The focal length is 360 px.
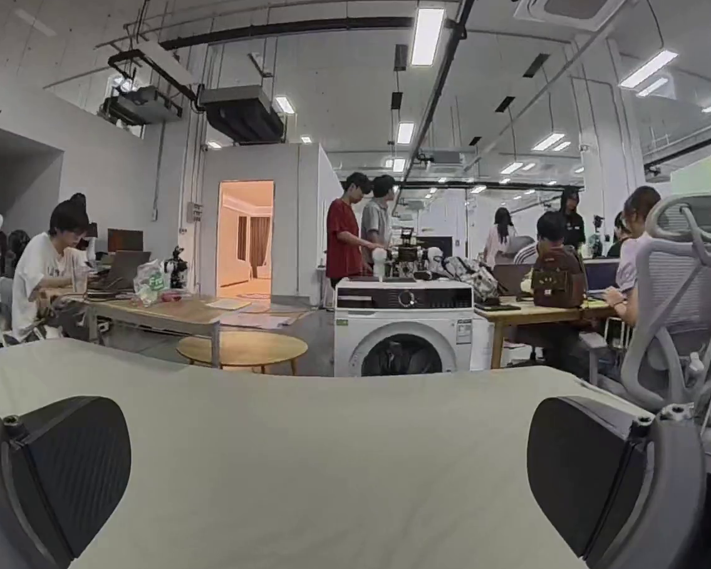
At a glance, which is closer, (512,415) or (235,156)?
(512,415)

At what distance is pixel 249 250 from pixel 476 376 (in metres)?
6.073

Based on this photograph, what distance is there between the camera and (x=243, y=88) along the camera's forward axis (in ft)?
15.380

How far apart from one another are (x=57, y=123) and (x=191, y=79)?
2086 mm

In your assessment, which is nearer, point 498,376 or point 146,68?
point 498,376

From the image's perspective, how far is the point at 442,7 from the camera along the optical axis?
107.96 inches

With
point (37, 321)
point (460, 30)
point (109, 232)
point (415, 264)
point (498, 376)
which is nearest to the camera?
point (498, 376)

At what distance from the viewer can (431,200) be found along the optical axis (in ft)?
25.926

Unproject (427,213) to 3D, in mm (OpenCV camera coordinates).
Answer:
(1659, -1588, 7909)

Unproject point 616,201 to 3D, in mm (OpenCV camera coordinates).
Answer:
(4628, -1247, 5090)

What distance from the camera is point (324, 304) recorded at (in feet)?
20.892

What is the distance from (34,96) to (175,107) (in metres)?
2.574

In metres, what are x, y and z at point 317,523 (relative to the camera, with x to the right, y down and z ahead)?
(-0.049, 0.358, 0.458)

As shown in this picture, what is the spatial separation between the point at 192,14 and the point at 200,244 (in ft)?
14.009

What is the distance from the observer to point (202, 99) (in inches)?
185.04

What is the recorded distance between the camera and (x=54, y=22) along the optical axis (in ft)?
12.175

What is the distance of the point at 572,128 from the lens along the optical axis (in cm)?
614.5

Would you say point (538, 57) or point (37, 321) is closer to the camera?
point (37, 321)

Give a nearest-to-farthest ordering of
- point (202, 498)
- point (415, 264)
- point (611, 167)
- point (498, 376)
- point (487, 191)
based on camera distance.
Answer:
point (202, 498)
point (498, 376)
point (415, 264)
point (611, 167)
point (487, 191)

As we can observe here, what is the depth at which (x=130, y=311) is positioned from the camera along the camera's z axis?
1.220 metres

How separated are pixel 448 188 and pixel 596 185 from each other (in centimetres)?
339.1

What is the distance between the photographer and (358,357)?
149.7 cm

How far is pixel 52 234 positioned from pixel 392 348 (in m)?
1.849
